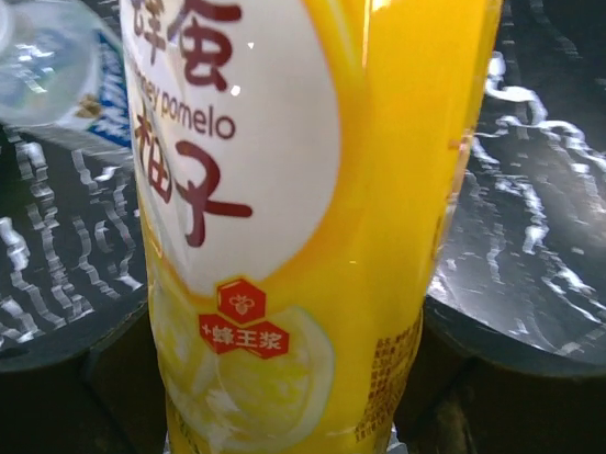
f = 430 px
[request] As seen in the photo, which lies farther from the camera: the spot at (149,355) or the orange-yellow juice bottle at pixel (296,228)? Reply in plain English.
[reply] Of the two, the spot at (149,355) and the orange-yellow juice bottle at pixel (296,228), the farther is the spot at (149,355).
